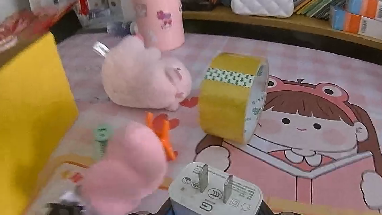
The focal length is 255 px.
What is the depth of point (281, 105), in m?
0.307
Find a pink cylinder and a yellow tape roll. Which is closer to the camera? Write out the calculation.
Pink cylinder: pixel (158, 4), depth ≈ 37.8 cm
Yellow tape roll: pixel (228, 101), depth ≈ 21.2 cm
Depths: 21.2 < 37.8
Answer: yellow tape roll
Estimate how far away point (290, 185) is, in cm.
22.0
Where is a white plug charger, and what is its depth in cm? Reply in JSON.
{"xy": [219, 206], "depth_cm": 10.8}
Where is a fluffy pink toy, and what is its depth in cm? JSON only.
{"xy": [124, 178], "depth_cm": 17.6}
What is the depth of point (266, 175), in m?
0.229
